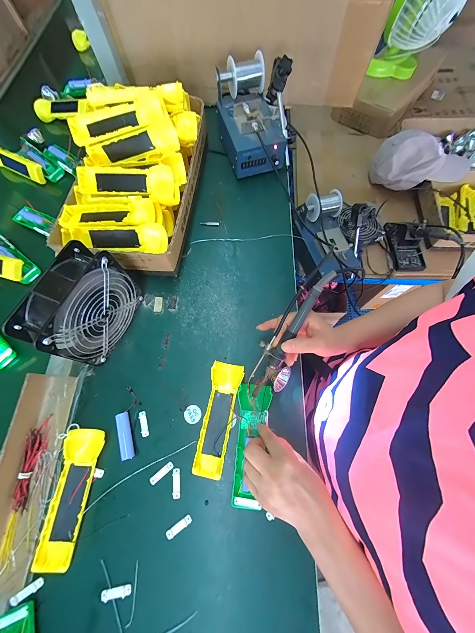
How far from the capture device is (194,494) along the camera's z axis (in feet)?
1.13

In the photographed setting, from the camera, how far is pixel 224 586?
1.024ft

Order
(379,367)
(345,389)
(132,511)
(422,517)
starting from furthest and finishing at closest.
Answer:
(132,511), (345,389), (379,367), (422,517)

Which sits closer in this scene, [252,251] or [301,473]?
[301,473]

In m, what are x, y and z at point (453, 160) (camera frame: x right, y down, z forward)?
(0.671, -0.487, 0.733)

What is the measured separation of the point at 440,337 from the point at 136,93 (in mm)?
590

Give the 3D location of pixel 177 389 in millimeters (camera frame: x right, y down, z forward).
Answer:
(-100, 123, 394)

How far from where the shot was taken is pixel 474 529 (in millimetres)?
156

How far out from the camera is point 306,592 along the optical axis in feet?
1.00

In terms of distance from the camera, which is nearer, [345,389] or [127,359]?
[345,389]

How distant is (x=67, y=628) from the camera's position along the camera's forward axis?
296mm

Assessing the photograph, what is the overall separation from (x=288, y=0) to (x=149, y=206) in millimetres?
517

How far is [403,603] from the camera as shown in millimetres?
192

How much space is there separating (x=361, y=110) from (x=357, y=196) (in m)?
0.33

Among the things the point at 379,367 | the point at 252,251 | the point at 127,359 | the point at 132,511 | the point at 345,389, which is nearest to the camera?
the point at 379,367

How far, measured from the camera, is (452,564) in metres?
0.16

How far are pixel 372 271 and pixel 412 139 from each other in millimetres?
404

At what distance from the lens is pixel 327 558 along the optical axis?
0.26 meters

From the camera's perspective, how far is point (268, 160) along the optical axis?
20.74 inches

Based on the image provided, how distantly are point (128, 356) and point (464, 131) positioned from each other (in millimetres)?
1286

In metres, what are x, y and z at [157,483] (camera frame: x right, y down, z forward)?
(-0.118, 0.246, 0.348)

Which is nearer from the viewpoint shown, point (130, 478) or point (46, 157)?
point (130, 478)

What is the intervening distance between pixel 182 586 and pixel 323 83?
106.0 centimetres
